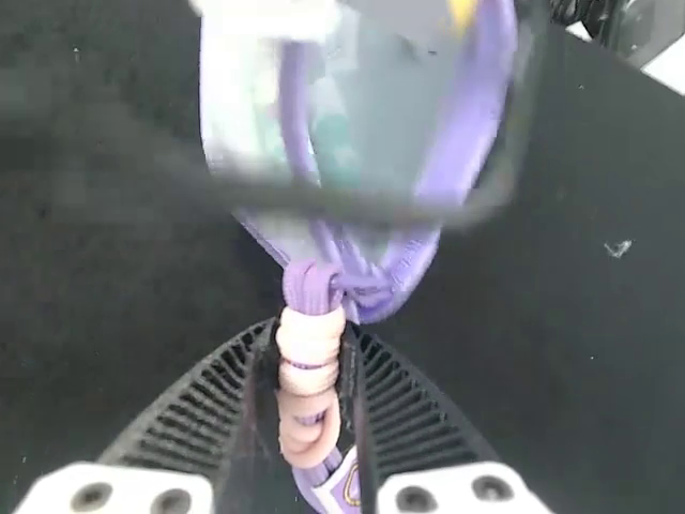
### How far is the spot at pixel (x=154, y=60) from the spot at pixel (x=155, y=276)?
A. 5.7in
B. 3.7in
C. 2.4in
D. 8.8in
A

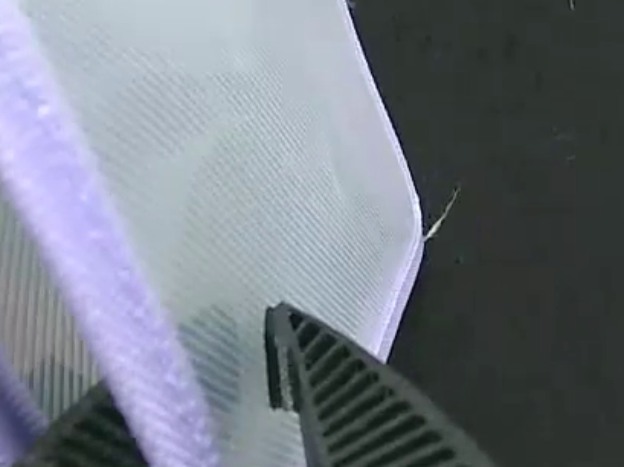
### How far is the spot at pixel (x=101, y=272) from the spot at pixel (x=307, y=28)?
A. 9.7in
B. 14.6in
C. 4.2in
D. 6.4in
D

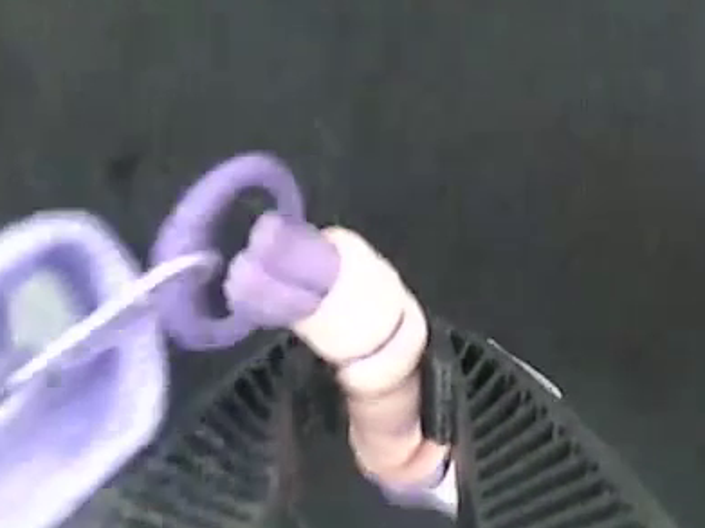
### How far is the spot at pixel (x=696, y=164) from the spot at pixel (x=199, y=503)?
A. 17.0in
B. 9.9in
B

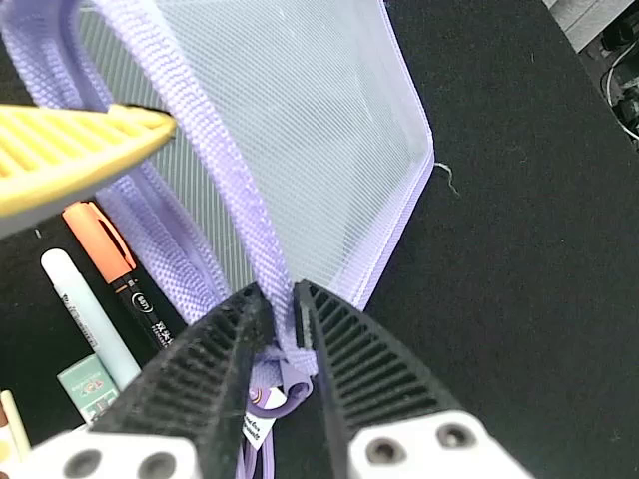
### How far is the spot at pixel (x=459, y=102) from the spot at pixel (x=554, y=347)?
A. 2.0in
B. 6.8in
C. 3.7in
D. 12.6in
B

